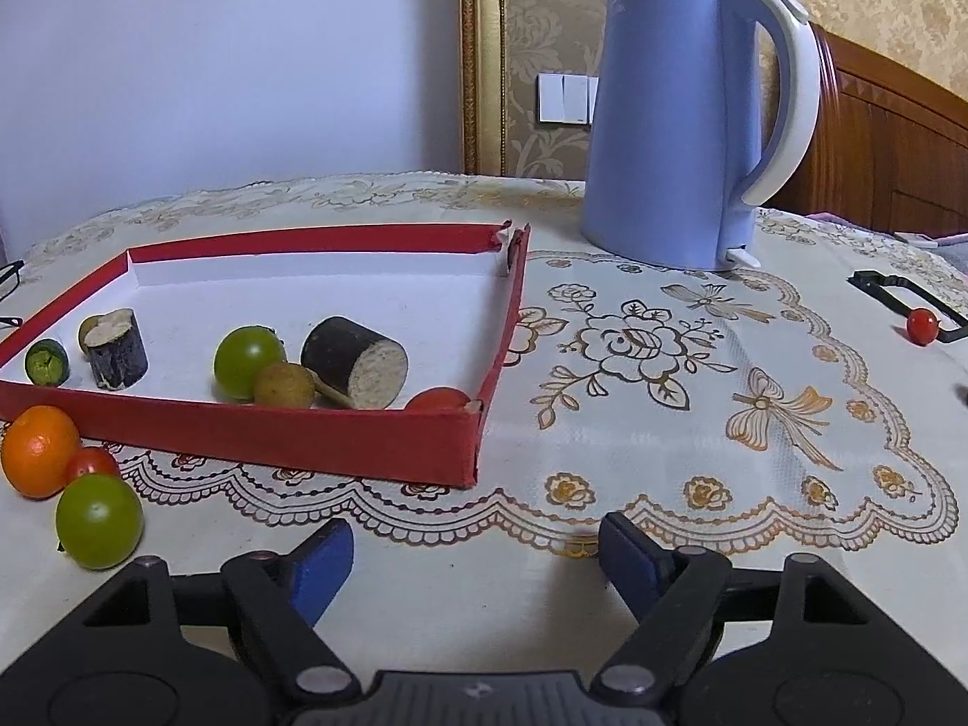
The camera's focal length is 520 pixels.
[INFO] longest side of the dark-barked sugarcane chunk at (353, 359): 4.5 cm
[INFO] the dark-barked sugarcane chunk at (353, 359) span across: 2.9 cm
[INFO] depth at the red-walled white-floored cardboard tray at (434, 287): 31.2 cm
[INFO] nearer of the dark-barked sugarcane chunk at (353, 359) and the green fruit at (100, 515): the green fruit
